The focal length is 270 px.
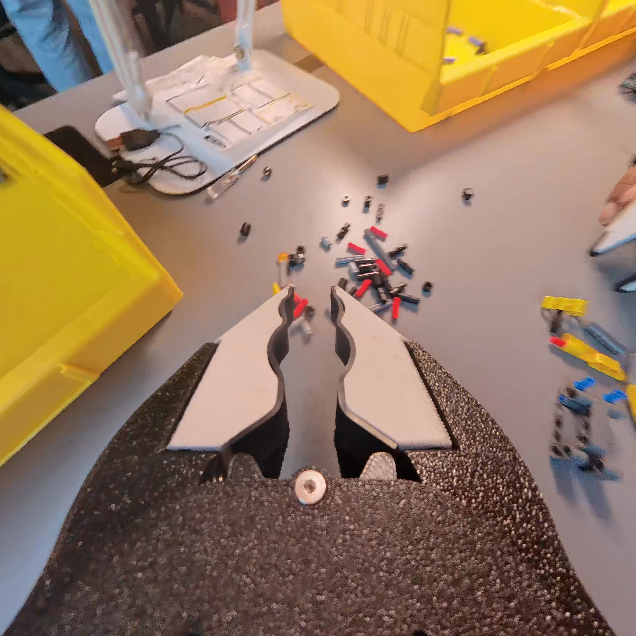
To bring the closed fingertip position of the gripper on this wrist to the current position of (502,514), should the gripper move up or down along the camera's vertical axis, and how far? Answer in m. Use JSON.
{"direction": "down", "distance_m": 0.053}

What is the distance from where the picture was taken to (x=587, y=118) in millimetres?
283

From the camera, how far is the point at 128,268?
20.1cm

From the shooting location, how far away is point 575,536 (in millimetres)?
138

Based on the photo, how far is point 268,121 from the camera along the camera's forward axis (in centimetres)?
26.8

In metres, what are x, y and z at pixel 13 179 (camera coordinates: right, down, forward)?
(-0.279, -0.127, 0.244)

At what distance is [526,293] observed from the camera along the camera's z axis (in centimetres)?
19.8

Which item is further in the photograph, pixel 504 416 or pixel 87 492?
pixel 504 416

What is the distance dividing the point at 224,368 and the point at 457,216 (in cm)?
23.2

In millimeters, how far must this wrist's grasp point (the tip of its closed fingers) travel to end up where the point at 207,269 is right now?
106

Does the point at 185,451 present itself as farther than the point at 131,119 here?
No

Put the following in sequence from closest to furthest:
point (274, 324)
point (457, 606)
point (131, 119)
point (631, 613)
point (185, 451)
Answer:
1. point (457, 606)
2. point (185, 451)
3. point (274, 324)
4. point (631, 613)
5. point (131, 119)

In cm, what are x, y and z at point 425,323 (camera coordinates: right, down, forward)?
(7.6, 0.4, 18.9)

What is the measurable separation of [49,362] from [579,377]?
29.9 centimetres

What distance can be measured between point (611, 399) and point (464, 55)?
410 millimetres

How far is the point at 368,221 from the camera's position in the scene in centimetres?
22.8

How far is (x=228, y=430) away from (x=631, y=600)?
0.695ft

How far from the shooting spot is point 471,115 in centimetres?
28.7

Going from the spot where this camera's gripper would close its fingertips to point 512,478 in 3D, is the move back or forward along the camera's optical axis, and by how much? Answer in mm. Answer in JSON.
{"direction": "back", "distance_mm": 95}

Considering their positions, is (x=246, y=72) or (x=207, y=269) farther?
(x=246, y=72)

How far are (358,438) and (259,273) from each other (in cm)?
16.1

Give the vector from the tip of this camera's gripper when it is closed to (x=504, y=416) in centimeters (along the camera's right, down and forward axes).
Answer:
(11.4, 7.5, 1.0)

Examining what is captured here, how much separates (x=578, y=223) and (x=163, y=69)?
48.1 centimetres

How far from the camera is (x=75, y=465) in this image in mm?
153

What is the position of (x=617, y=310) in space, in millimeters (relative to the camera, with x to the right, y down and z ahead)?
(215, -6, 191)

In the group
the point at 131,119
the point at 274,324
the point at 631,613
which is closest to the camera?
the point at 274,324

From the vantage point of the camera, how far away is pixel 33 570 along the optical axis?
13.4 cm
